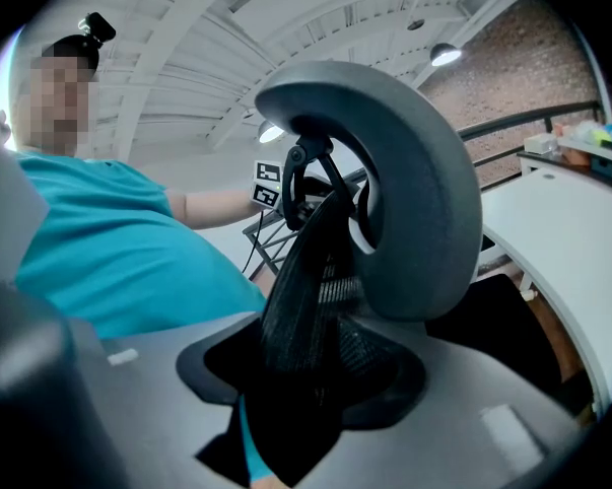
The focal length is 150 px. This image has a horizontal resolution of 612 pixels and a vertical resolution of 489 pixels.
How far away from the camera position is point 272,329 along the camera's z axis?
0.077 metres

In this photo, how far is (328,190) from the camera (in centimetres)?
36.9

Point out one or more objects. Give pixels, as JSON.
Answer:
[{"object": "chair", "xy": [320, 287]}]

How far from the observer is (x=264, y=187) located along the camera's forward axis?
0.286 meters

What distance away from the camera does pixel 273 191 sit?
29.3 cm

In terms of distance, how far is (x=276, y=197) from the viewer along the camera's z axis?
30.4cm
